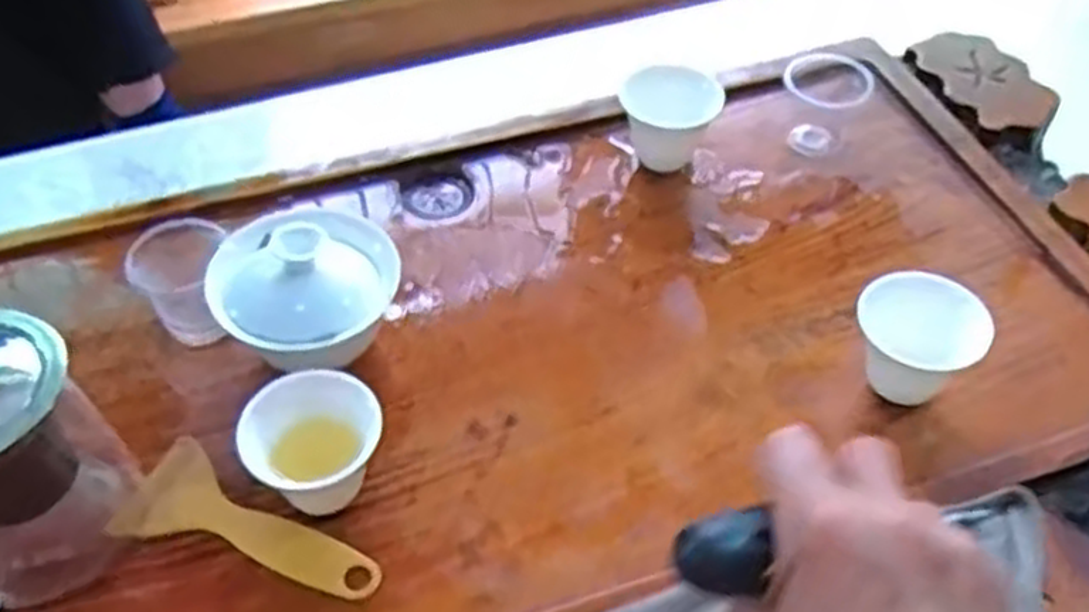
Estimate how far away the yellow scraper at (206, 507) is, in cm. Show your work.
Edges: (122, 503), (383, 575)
Real size ≈ 11.9 cm
Size in the image = √((383 − 122)² + (575 − 503)²) = 271 px
Focal length ≈ 1020 px
Distance = focal length × real size ÷ size in the image = 1020 × 11.9 ÷ 271 = 44.8 cm
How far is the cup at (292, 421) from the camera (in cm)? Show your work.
Edges: (234, 436), (381, 436)
Real size ≈ 6.4 cm
Size in the image = 381 − 234 = 147 px
Distance = focal length × real size ÷ size in the image = 1020 × 6.4 ÷ 147 = 44.4 cm
